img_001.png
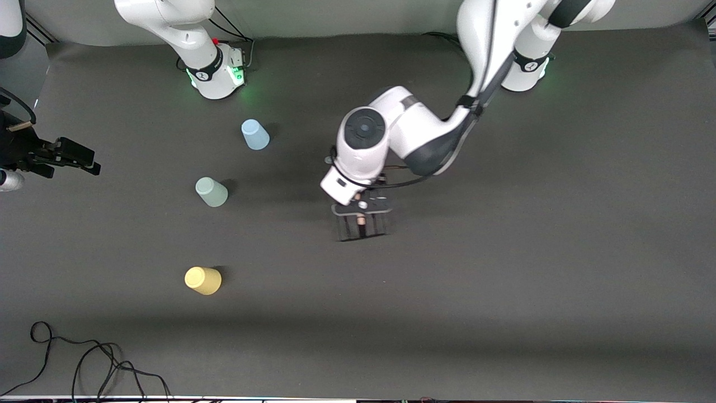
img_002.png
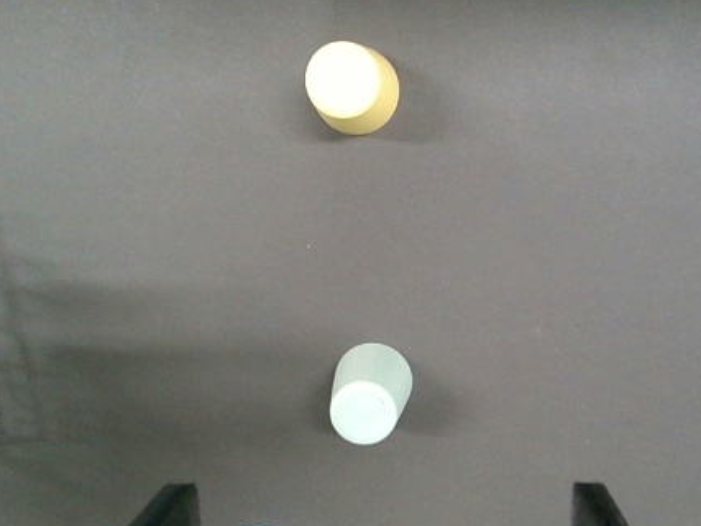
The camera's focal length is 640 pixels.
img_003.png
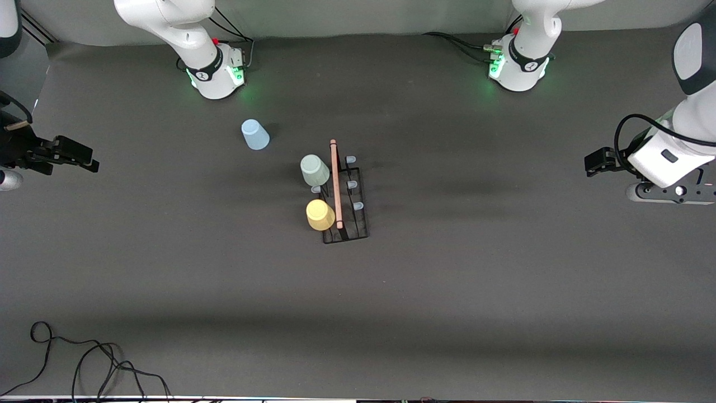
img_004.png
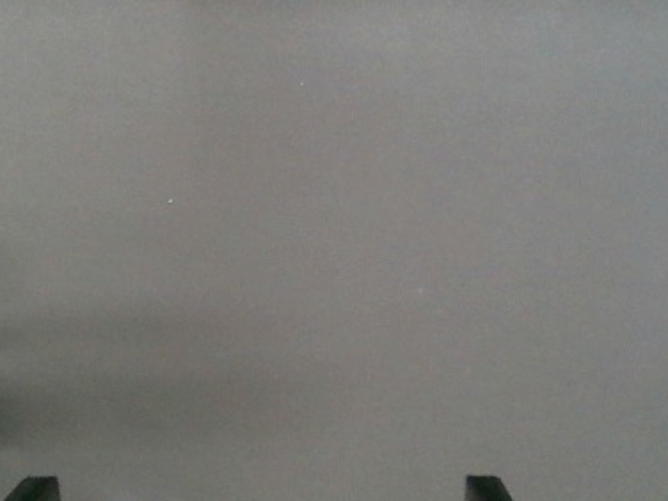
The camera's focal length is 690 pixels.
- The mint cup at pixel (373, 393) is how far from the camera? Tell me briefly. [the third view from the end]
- Maybe 52.1 centimeters.
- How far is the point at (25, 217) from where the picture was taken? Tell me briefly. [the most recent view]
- Depth: 58.2 centimeters.
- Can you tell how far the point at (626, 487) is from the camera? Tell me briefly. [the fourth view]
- I'd say 64.8 centimeters.
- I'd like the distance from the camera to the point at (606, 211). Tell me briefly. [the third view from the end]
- Estimated at 55.8 centimeters.
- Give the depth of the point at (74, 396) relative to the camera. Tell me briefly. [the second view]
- 65.6 centimeters, roughly.
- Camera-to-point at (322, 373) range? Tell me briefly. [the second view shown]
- About 61.9 centimeters.
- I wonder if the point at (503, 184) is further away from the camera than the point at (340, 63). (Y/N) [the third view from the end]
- Y
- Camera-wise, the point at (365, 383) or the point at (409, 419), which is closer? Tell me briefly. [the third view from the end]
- Closer: the point at (365, 383)
